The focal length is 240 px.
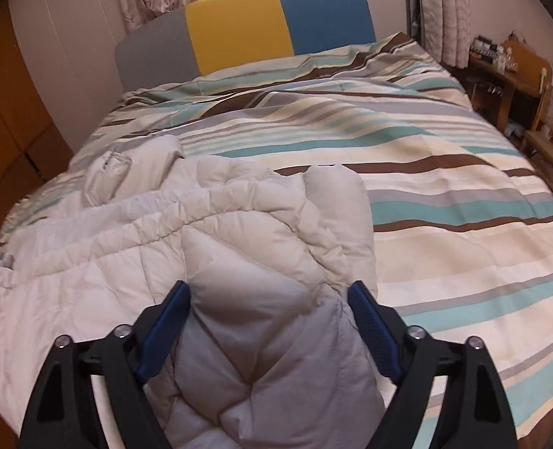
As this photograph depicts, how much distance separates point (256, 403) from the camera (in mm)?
89

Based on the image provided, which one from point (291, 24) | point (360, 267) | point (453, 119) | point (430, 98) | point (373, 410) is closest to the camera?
point (373, 410)

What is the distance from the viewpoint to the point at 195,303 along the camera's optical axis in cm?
11.1

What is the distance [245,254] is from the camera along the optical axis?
0.420 feet

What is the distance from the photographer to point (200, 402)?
92 millimetres

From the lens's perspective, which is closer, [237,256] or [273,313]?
[273,313]

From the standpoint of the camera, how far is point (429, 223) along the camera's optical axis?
0.184 meters

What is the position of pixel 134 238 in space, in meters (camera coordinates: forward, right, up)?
(0.147, -0.102, -0.011)

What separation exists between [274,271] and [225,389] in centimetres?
6.7

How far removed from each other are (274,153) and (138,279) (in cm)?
22.1

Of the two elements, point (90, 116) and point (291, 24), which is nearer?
point (291, 24)

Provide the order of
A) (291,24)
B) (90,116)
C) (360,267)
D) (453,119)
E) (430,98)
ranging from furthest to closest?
(90,116)
(291,24)
(430,98)
(453,119)
(360,267)

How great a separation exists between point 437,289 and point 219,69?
96.3cm

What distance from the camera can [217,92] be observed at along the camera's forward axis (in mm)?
731

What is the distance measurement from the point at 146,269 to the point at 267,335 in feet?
0.301

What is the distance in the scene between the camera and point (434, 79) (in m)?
0.471

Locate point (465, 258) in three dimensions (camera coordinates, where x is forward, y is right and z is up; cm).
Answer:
(15.6, 16.5, -3.0)

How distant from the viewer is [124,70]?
27.78 inches

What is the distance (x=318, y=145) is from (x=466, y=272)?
22.3cm

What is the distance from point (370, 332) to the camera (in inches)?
3.36

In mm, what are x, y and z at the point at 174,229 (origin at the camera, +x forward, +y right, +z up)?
(145, -67, -3)

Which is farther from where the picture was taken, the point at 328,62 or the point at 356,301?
the point at 328,62

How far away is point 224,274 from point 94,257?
0.406 ft
